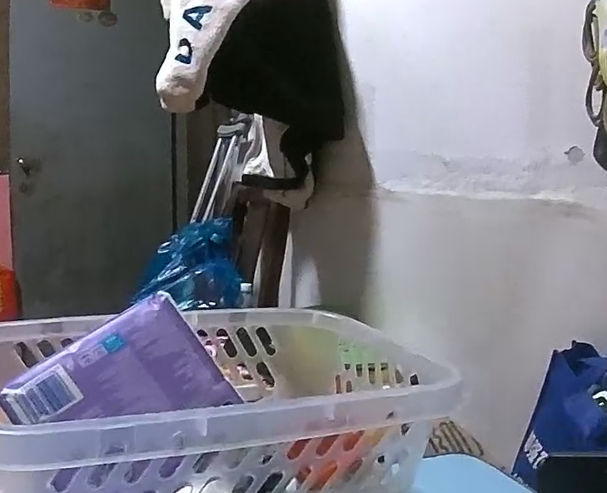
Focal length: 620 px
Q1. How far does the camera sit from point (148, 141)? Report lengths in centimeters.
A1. Roughly 273.4 cm.

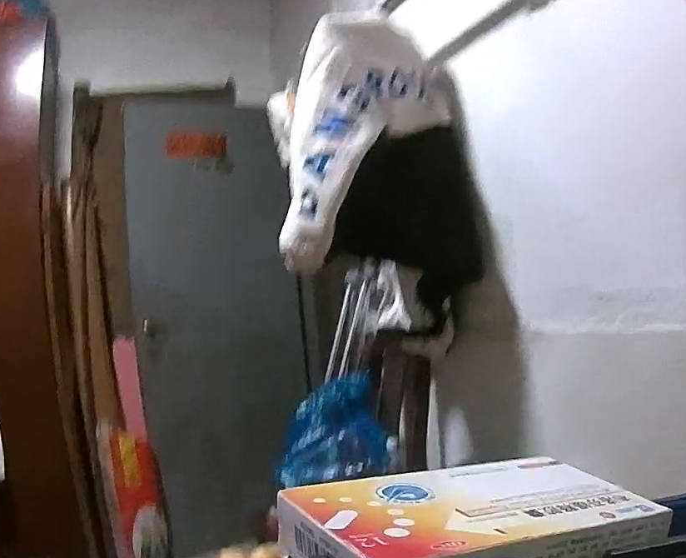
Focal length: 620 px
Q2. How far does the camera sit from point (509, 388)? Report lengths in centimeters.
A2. Roughly 132.5 cm.

